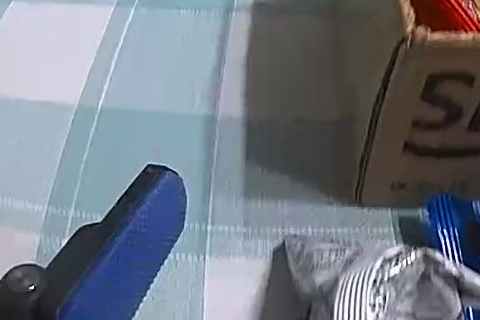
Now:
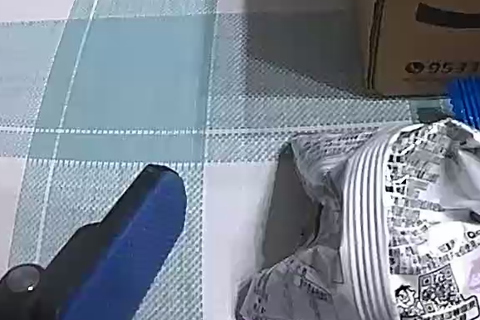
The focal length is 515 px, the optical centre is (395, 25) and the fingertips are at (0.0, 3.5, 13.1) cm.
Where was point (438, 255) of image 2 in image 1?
out of view
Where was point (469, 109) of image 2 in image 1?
[445, 225]
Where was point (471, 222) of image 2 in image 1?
out of view
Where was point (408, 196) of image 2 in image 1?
[387, 310]
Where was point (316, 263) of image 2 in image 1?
out of view
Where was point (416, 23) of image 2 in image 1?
[402, 154]
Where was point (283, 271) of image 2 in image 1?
out of view
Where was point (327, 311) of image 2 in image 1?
out of view
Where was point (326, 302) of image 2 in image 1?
out of view
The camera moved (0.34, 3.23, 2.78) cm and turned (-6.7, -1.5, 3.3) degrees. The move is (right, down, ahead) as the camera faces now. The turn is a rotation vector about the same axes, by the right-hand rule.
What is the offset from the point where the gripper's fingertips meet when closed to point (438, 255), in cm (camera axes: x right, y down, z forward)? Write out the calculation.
Match in image 1: out of view, so can't triangulate
Depth by eye ≈ 15.2 cm
Right of the camera ≈ 1.4 cm
Down from the camera ≈ 7.3 cm
From the fingertips = (right, down, depth) - fingertips = (1.4, 7.3, 15.2) - (0.0, 3.5, 13.1) = (1.4, 3.8, 2.1) cm
If I closed now, would that point be between the fingertips? no
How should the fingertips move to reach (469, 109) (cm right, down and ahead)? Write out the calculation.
Match in image 1: (445, 225)
Lens distortion: too large to triangulate
Depth by eye ≈ 23.1 cm
Right of the camera = (x - centre x) * depth / focal length = (469 - 395) * 23.1 / 515 = 3.3 cm
Down from the camera = (y - centre y) * depth / focal length = (109 - 25) * 23.1 / 515 = 3.8 cm
From the fingertips = (right, down, depth) - fingertips = (3.3, 3.8, 23.1) - (0.0, 3.5, 13.1) = (3.3, 0.3, 10.0) cm
If I closed now, would that point be between the fingertips? no
